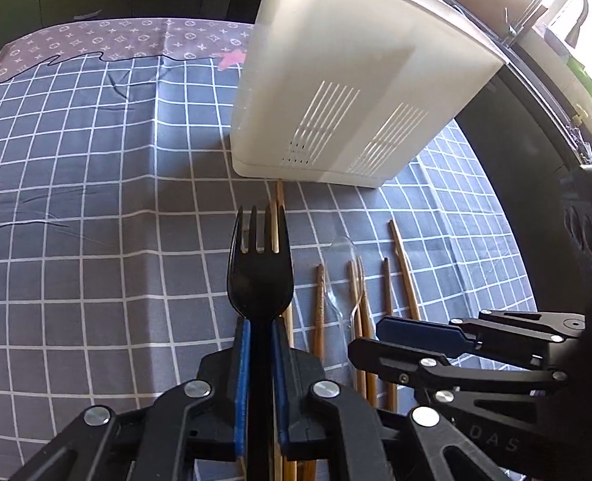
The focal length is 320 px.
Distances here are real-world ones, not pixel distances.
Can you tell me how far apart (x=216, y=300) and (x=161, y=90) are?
7.42 inches

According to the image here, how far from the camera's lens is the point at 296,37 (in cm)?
12.5

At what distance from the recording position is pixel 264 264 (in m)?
0.128

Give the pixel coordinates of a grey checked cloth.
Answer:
(54, 247)

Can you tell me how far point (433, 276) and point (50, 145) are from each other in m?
0.323

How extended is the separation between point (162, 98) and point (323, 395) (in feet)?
0.830

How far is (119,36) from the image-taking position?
25.7cm

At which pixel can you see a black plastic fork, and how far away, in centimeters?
(259,268), 12.8 centimeters

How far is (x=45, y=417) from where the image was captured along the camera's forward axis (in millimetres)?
112

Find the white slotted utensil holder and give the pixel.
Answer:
[345, 91]

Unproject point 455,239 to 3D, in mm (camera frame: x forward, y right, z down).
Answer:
(285, 157, -2)

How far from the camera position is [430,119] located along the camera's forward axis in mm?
188

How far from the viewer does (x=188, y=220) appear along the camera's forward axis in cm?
19.5

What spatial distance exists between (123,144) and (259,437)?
21.0 centimetres

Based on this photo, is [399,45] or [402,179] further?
[402,179]

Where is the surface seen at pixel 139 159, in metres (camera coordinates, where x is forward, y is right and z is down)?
(0.201, -0.108, -0.058)

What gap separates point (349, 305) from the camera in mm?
211

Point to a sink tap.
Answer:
(583, 6)

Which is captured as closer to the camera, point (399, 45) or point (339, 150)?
point (399, 45)

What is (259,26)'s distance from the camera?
146 millimetres
